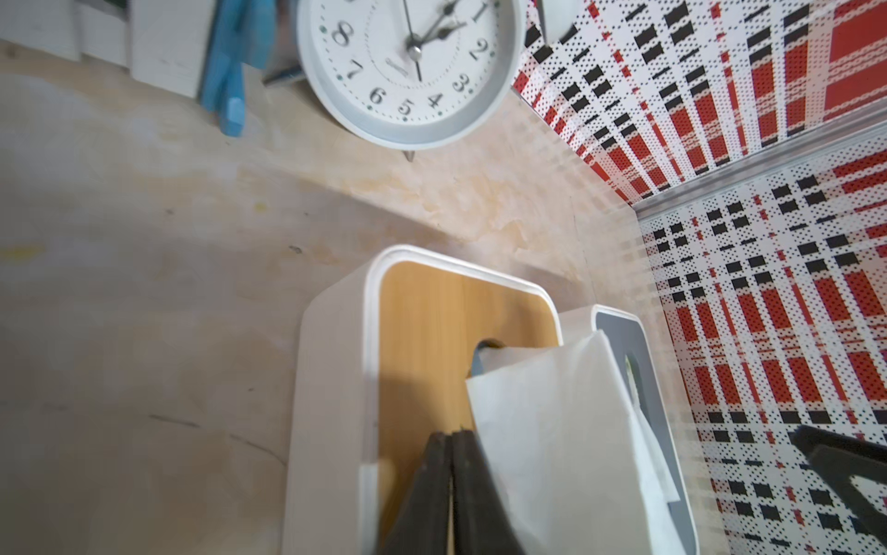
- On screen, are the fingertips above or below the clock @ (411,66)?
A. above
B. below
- B. below
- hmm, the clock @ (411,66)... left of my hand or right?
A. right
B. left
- B. left
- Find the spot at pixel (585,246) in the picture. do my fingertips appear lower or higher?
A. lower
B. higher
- A. lower
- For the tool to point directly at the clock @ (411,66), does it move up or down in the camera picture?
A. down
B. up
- B. up
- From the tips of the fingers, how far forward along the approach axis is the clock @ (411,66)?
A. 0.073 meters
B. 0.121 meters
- B. 0.121 meters
